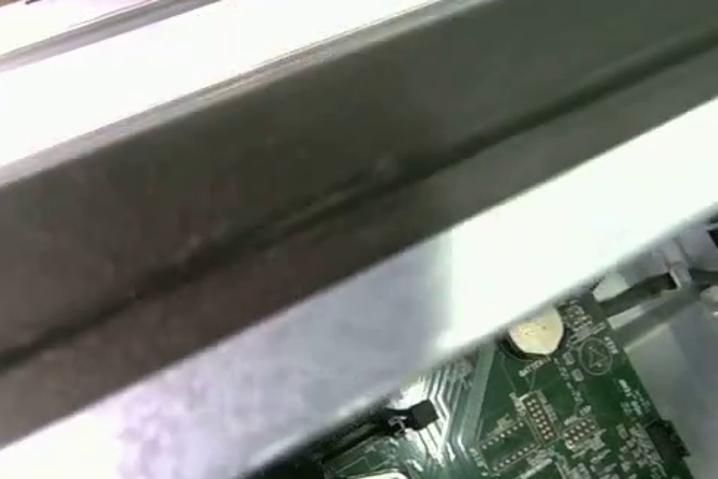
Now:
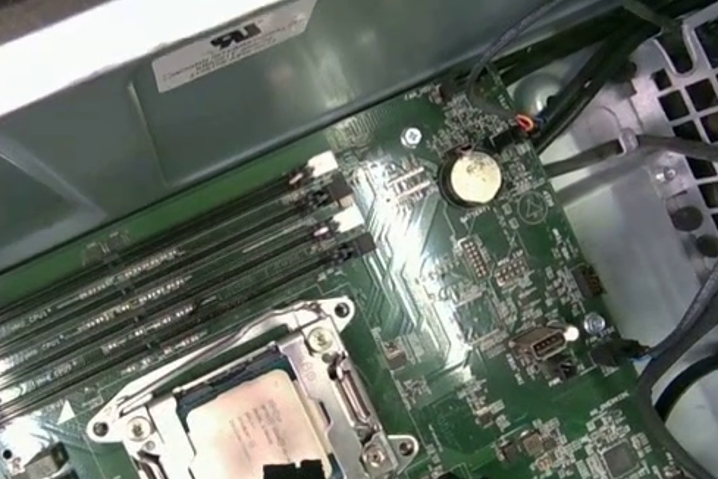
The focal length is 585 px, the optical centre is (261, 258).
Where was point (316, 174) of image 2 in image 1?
hidden
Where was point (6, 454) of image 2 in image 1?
out of view
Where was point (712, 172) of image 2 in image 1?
out of view
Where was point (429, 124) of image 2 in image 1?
hidden
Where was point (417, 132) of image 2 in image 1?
hidden
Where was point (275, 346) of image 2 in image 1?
out of view
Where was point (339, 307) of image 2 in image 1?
out of view
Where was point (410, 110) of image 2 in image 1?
hidden
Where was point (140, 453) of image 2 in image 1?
out of view
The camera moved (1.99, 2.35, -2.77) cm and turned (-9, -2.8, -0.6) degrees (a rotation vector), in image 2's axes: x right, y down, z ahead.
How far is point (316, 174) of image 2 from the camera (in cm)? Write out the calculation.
Same point in image 1: hidden, so can't triangulate
Estimated depth ≈ 19.6 cm
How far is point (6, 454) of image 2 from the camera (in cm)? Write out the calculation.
Same point in image 1: out of view, so can't triangulate
Estimated depth ≈ 19.7 cm
